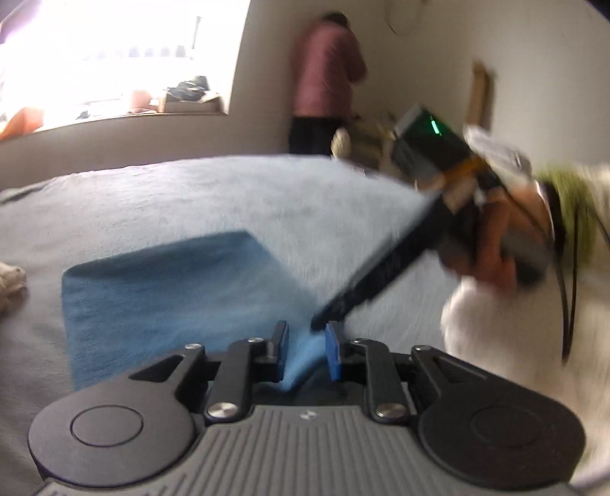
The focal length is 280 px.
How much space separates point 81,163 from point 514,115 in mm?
2476

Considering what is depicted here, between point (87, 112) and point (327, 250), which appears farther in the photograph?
point (87, 112)

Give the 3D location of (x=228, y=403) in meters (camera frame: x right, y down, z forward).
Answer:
(-0.020, 0.036, 0.064)

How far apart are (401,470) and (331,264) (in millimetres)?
351

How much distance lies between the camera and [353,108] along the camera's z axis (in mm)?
1775

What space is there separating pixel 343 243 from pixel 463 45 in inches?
76.16

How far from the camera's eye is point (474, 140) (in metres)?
0.54

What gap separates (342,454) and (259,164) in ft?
2.96

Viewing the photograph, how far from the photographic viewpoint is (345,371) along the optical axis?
97 millimetres

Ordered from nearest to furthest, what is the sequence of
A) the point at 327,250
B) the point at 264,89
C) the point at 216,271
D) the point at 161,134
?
1. the point at 216,271
2. the point at 327,250
3. the point at 161,134
4. the point at 264,89

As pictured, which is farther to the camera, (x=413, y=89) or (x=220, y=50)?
(x=413, y=89)

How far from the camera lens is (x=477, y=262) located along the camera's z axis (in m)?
0.19

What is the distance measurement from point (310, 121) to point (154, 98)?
3.412 ft

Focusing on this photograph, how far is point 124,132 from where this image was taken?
1144 mm

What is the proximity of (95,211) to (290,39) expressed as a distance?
1.66 m

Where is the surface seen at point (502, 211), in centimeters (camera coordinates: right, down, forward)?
(14.5, -3.8, 17.4)

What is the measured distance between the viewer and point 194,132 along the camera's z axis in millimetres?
1385

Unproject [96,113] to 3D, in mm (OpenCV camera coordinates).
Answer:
(-1466, -1032, 1358)

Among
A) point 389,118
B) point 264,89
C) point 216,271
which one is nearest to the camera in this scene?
point 216,271

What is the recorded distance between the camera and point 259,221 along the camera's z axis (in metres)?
0.48

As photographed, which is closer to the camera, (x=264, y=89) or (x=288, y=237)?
(x=288, y=237)

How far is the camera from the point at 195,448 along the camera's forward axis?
48mm

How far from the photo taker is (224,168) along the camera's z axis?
0.77 metres
